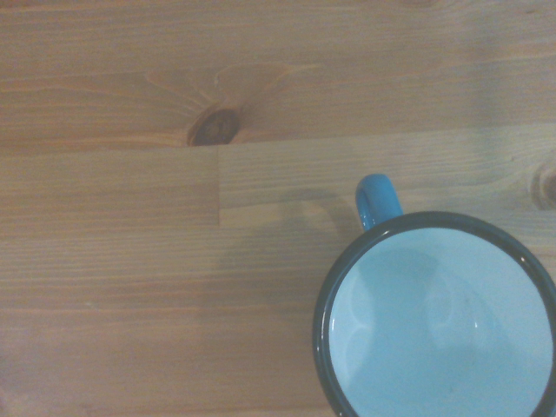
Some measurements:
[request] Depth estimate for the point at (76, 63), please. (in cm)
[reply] around 30.4 cm
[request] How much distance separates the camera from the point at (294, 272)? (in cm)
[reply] around 27.2 cm
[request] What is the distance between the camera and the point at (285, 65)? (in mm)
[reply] around 295 mm
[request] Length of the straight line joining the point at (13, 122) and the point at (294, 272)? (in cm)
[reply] around 18.0 cm
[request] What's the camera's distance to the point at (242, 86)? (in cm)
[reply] around 29.5 cm
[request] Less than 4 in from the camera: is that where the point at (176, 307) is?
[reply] no
